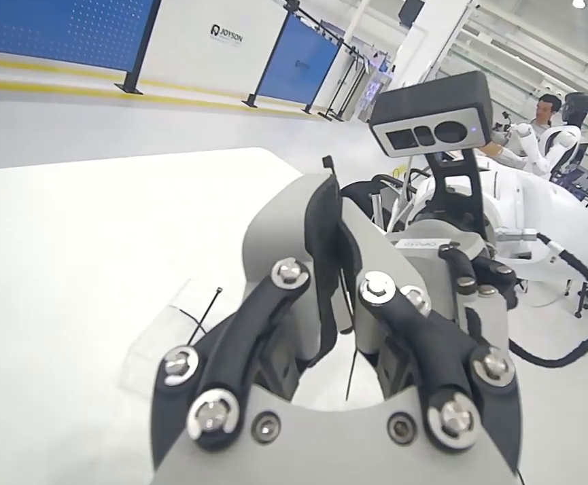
(1) What's nearer the camera in this picture, the tray at (x=164, y=330) or pixel (x=154, y=235)?
Solution: the tray at (x=164, y=330)
(2) What's the camera's distance to pixel (x=504, y=420) (millimetres)? A rough figure will do.
Solution: 62 millimeters
(3) At what distance from the camera does pixel (x=62, y=124) appear (millimetres)? A rough figure will do.
Solution: 1618 millimeters
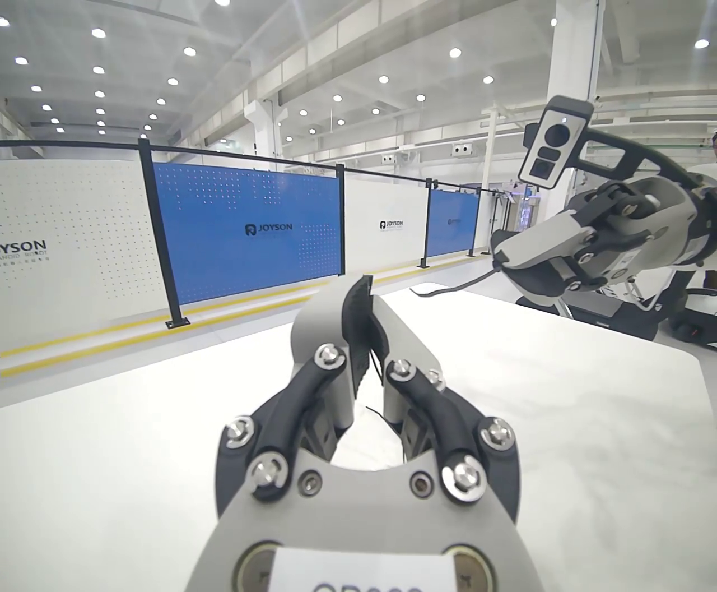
(4) What's nearer the camera in this picture, pixel (x=255, y=356) or pixel (x=513, y=482)?
Solution: pixel (x=513, y=482)
(5) What's the camera's distance to pixel (x=217, y=330) (millimetres)? A rough figure will do.
Solution: 1751 millimeters
(6) At what distance from the camera does pixel (x=141, y=547) appear (millimetres)? A rough figure will do.
Solution: 166 millimeters
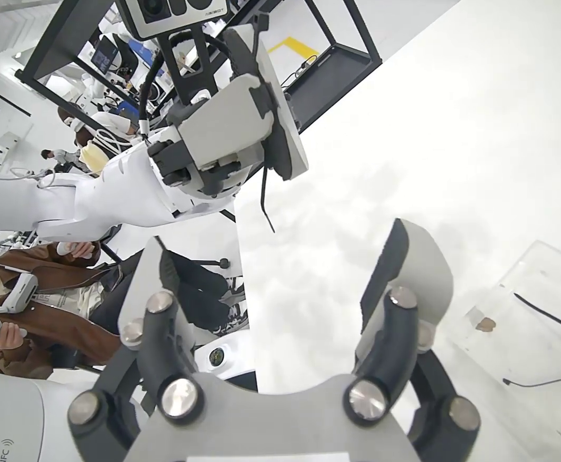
(7) What's nearer the camera in this picture, pixel (x=350, y=154) or pixel (x=19, y=23)?
Solution: pixel (x=350, y=154)
(8) What's the camera's distance to pixel (x=429, y=331) (millimetres)? A rough figure will do.
Solution: 76 millimeters
(9) At what distance from the camera does pixel (x=69, y=363) appear (millimetres)? A rough figure will do.
Solution: 851 millimeters
